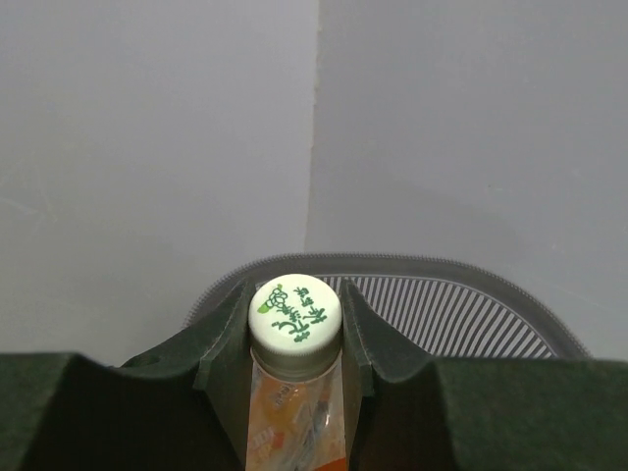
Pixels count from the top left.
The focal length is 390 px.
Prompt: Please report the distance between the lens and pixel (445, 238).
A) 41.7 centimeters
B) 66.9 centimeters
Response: A

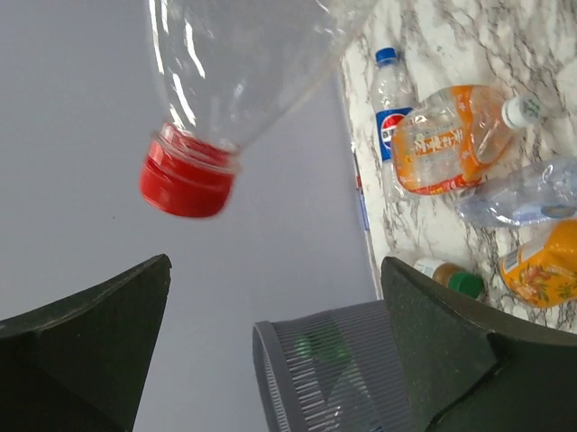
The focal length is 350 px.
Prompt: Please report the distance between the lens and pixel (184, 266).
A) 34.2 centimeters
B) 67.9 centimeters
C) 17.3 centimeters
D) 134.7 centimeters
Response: B

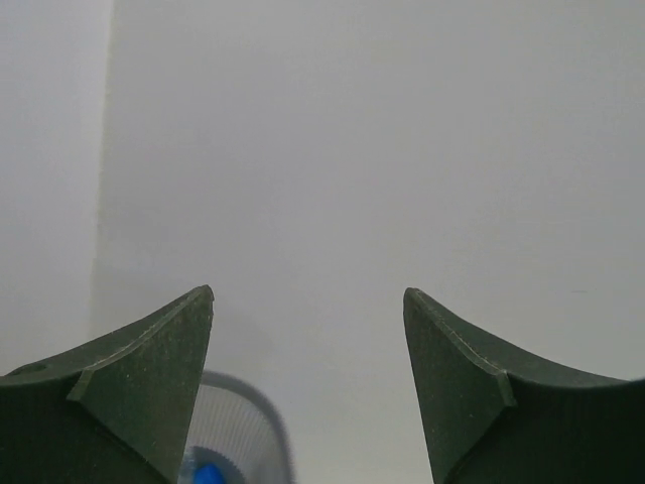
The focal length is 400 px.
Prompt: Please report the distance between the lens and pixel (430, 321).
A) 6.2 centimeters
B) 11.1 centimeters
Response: B

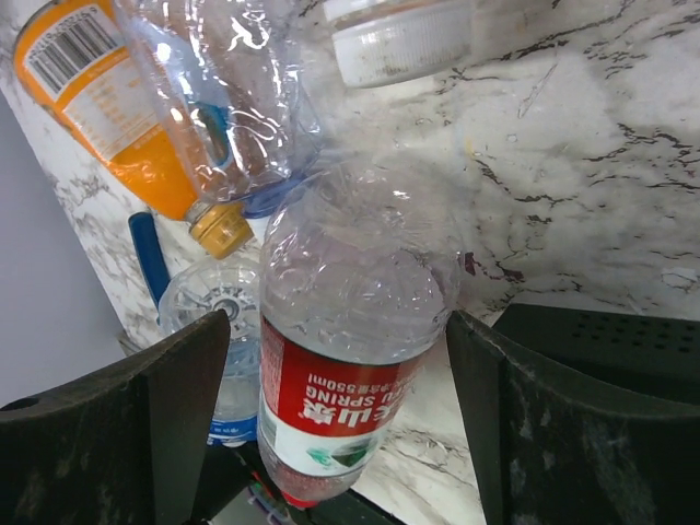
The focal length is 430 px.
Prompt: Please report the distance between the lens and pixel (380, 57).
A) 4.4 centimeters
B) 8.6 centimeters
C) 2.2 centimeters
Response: B

